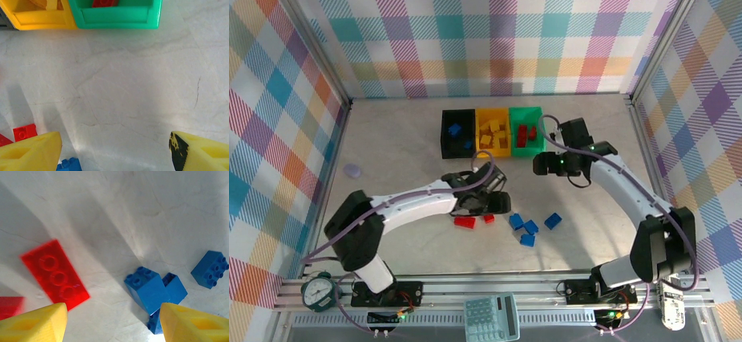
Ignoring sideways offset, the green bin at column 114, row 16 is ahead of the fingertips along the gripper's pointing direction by 0.145 meters.
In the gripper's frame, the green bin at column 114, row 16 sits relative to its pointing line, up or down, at 0.074 meters up.
